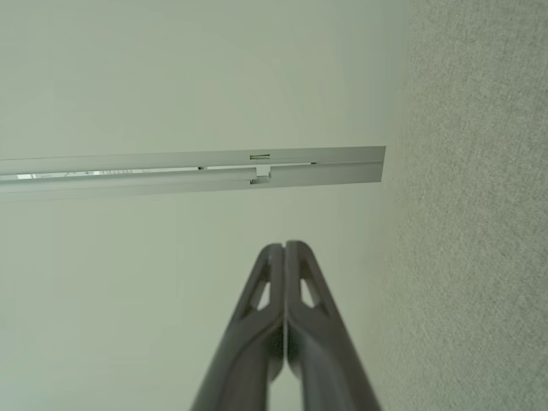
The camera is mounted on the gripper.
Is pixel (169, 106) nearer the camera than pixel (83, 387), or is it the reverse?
pixel (169, 106)

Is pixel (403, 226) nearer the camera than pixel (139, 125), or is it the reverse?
pixel (403, 226)

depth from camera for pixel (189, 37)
63.9 centimetres

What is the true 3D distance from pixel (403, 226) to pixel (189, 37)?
46.3 centimetres

